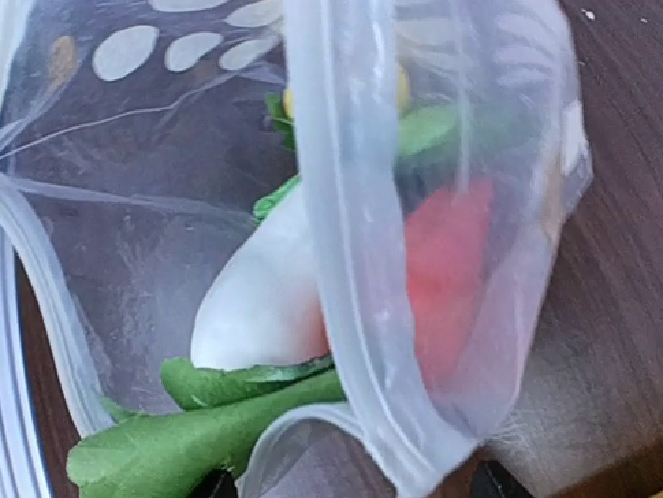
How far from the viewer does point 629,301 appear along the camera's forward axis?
0.229 meters

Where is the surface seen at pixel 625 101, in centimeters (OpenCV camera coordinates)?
(20.2, -10.1, 26.3)

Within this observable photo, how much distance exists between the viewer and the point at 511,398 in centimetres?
23.1

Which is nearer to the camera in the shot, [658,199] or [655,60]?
[658,199]

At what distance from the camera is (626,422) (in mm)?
210

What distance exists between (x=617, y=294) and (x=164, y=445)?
24.9 cm

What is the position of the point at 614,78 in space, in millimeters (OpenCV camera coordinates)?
(200, -120, 270)

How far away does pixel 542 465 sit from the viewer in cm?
21.6

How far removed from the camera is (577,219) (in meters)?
0.251

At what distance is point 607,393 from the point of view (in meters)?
0.218

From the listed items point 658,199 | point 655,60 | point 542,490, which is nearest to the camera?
point 542,490

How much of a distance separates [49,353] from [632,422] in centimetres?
40.1

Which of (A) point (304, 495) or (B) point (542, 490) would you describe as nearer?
(B) point (542, 490)

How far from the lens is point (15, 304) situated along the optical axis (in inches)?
13.18

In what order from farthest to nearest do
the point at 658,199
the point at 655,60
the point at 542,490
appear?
the point at 655,60, the point at 658,199, the point at 542,490

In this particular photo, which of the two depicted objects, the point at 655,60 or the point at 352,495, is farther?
the point at 655,60

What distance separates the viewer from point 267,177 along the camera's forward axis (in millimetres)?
293

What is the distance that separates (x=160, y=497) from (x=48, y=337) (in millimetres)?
303

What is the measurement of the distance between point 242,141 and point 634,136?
0.263m

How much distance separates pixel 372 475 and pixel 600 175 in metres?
0.226

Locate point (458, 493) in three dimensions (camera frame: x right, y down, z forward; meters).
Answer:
(0.068, 0.133, 0.222)

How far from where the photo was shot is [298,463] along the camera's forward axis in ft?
0.813

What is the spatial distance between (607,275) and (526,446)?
10.8 centimetres
